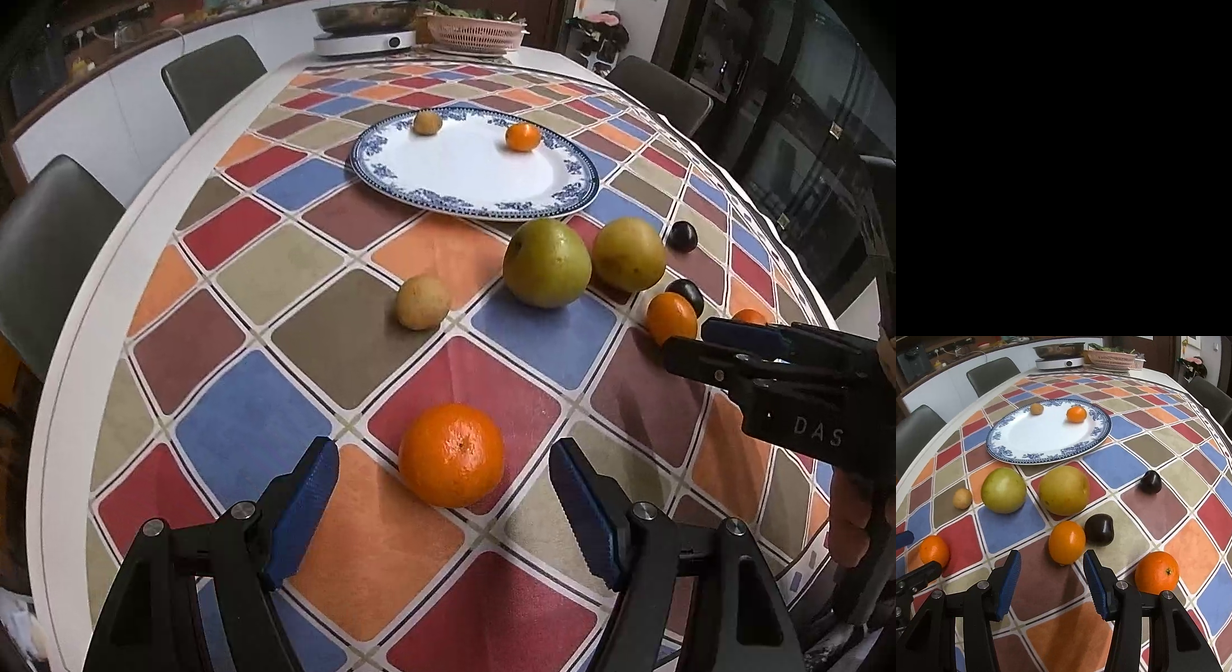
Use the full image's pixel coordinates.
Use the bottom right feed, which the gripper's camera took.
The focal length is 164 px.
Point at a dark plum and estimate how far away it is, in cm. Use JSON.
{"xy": [1099, 530], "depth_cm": 13.4}
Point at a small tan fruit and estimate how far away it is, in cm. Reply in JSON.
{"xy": [962, 499], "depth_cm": 18.3}
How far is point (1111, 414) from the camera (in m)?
0.267
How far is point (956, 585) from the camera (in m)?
0.146
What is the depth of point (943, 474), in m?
0.251
